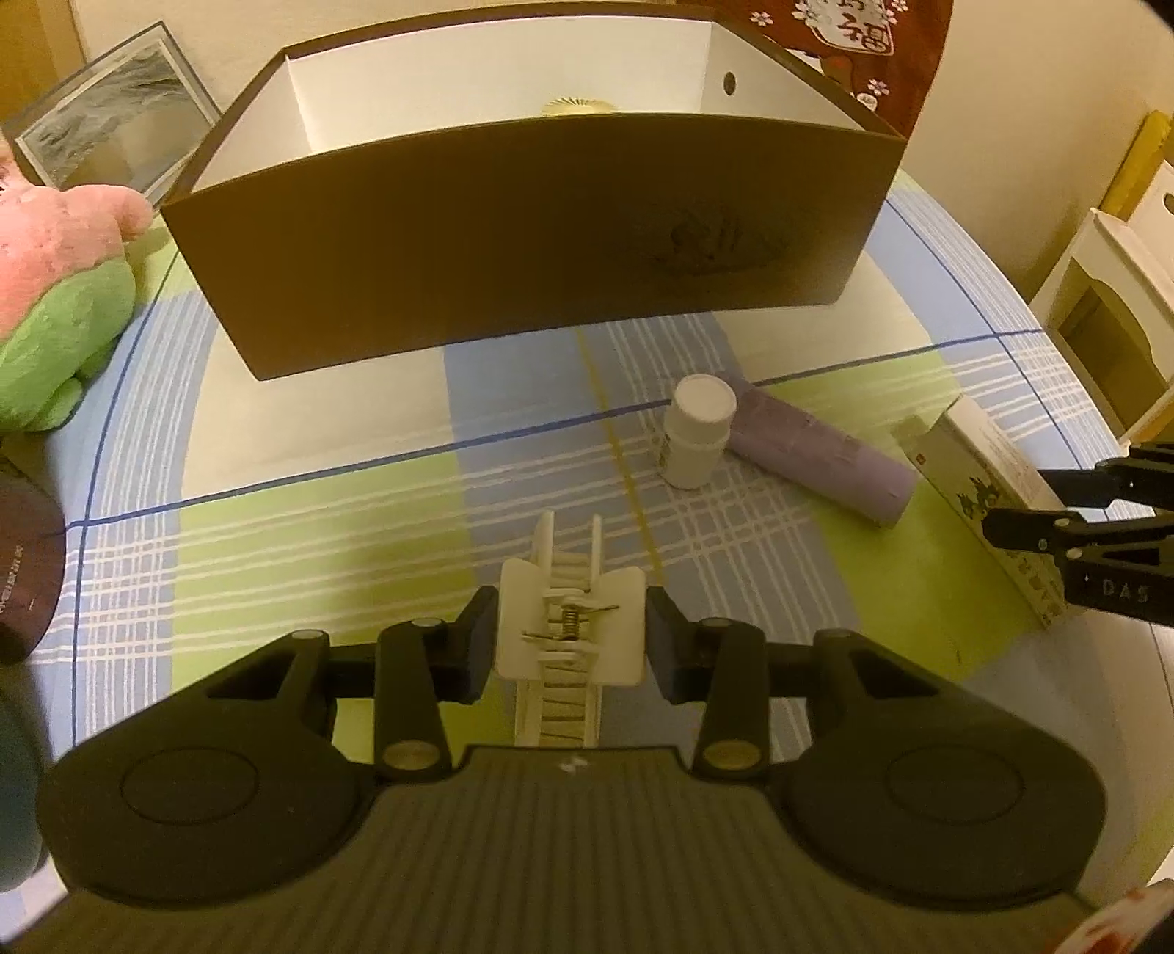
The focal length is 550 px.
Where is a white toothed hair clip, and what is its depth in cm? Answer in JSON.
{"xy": [573, 630], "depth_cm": 14.1}
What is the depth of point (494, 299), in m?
0.252
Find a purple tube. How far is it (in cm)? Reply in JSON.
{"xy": [815, 458], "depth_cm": 22.1}
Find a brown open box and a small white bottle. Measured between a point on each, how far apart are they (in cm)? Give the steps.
Brown open box: pixel (513, 243), depth ~ 22.4 cm
Small white bottle: pixel (698, 439), depth ~ 20.7 cm
Gap in the image plane ~ 11.4 cm
Depth gap = 22.4 - 20.7 = 1.7 cm
Total distance = sqrt(gap in the image plane**2 + depth gap**2) = sqrt(11.4**2 + 1.7**2) = 11.5 cm
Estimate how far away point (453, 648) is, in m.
0.100
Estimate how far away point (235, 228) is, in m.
0.177
